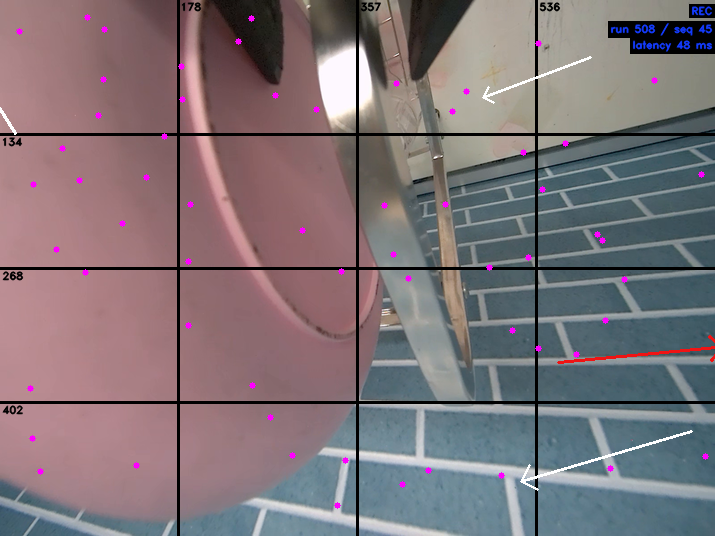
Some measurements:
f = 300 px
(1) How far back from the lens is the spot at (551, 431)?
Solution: Looks like 235mm.
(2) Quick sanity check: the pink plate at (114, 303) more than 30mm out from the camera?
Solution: yes
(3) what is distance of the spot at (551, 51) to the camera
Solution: 362mm.
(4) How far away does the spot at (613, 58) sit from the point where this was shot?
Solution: I'd say 357mm.
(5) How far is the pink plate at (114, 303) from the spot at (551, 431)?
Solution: Somewhere around 280mm.
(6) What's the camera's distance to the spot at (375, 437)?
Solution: Somewhere near 272mm.
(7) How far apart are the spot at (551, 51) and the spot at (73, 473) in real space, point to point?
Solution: It comes to 509mm.
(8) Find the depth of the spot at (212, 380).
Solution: Close to 64mm.
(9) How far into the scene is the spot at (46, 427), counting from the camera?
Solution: The depth is 48mm.
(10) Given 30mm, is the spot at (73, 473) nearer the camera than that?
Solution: no
